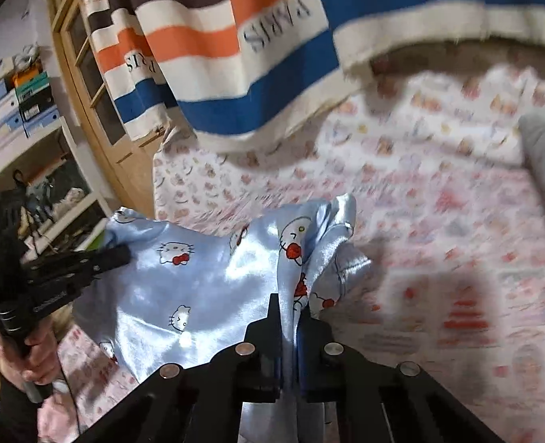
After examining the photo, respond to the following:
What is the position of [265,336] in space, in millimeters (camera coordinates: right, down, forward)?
(-3, 42, 84)

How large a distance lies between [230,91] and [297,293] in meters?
0.34

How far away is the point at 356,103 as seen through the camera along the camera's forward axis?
1.058ft

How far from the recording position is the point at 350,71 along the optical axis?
23.8 centimetres

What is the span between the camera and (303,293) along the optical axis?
0.318 ft

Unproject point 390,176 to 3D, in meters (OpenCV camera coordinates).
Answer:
(0.179, -0.070, 0.339)

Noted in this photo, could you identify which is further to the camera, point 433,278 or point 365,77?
point 365,77

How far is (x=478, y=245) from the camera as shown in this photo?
0.575ft

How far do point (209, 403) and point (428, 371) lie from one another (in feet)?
0.48

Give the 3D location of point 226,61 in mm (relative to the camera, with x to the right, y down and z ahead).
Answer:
(-76, -257, 328)

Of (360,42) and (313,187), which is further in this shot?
(313,187)

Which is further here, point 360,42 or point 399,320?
point 360,42

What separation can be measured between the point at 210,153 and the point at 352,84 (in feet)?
1.12

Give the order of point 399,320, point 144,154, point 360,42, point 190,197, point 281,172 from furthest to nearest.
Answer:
point 144,154 > point 190,197 > point 281,172 > point 360,42 > point 399,320

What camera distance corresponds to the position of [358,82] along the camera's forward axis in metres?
0.30

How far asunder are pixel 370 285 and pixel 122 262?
0.21 metres

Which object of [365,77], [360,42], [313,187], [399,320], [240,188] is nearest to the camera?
[399,320]

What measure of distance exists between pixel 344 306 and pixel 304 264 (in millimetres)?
109

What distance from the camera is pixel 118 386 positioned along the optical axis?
0.19 m

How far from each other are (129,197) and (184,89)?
3.612 feet

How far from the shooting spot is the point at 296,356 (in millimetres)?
82

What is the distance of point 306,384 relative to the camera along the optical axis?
0.207ft

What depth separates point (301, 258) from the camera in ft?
0.35
